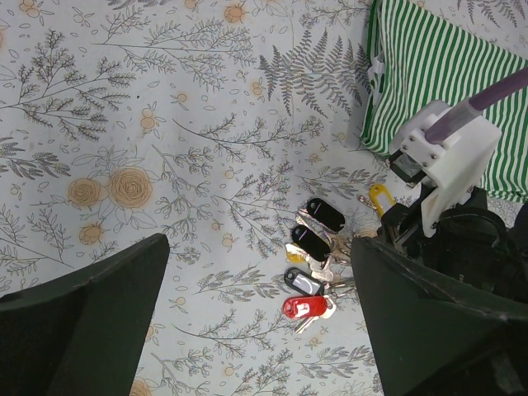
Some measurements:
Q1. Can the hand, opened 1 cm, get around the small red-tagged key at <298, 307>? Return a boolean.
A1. false

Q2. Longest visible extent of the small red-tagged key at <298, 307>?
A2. 4.8 cm

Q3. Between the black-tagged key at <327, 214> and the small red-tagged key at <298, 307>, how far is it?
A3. 10.4 cm

